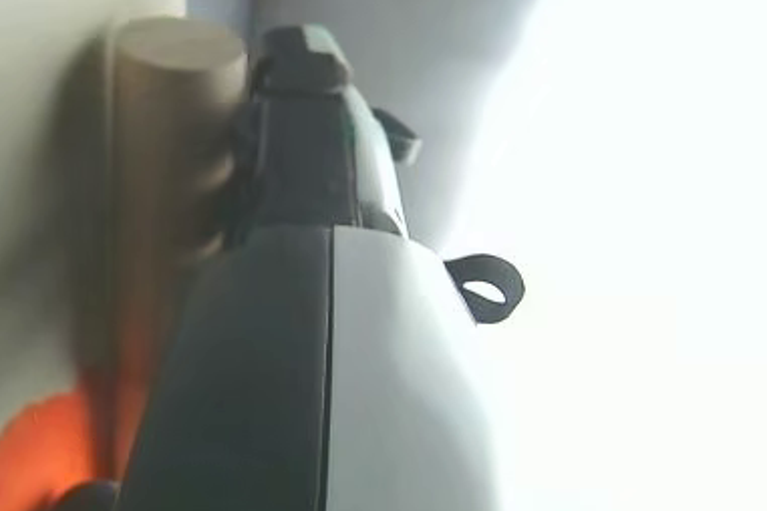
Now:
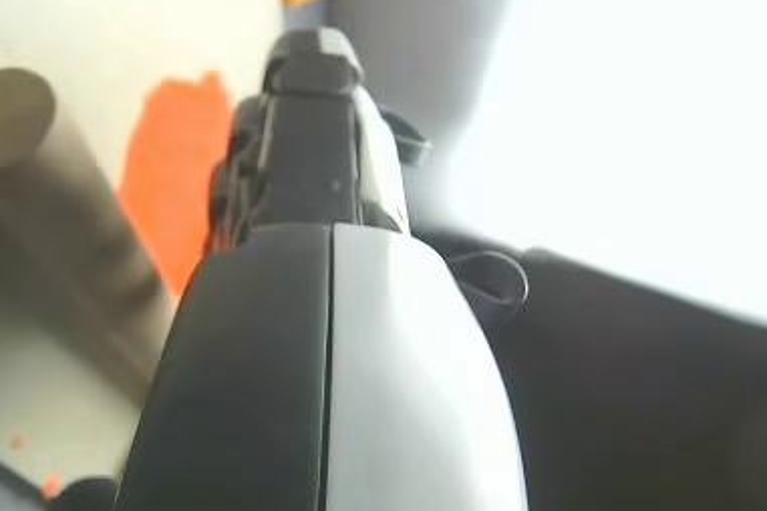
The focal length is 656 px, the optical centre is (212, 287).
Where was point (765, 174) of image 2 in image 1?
[670, 440]
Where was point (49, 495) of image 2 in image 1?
out of view
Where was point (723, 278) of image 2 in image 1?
out of view
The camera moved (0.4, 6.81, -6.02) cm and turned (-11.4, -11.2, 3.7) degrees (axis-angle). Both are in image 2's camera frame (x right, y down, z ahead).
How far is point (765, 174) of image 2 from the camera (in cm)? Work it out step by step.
Match in image 1: (670, 440)
Lens distortion: too large to triangulate
Depth by eye ~ 38.1 cm
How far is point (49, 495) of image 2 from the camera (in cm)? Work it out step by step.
Match in image 1: out of view, so can't triangulate
Depth by eye ~ 22.8 cm
